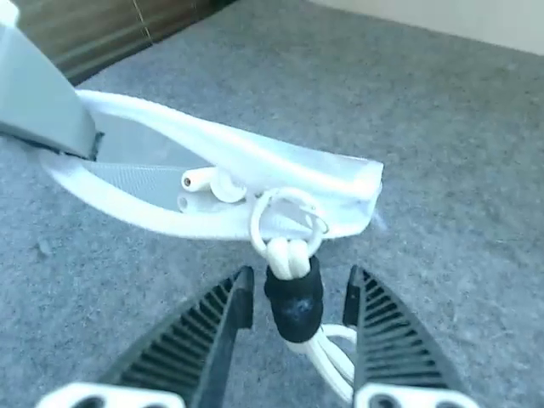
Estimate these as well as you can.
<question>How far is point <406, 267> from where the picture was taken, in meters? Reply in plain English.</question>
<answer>Seen from the camera, point <406, 267> lies at a depth of 0.249 m.</answer>
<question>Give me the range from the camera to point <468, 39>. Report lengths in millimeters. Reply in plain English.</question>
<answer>From where the picture was taken, point <468, 39> is about 419 mm away.</answer>
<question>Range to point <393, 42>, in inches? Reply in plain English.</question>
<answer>Relative to the camera, point <393, 42> sits at a depth of 17.4 in.</answer>
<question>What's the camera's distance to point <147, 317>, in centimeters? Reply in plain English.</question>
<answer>The z-distance from the camera to point <147, 317> is 26.2 cm.</answer>
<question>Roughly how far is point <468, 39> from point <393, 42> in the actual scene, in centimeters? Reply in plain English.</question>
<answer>As the crow flies, point <468, 39> to point <393, 42> is 7.8 cm.</answer>
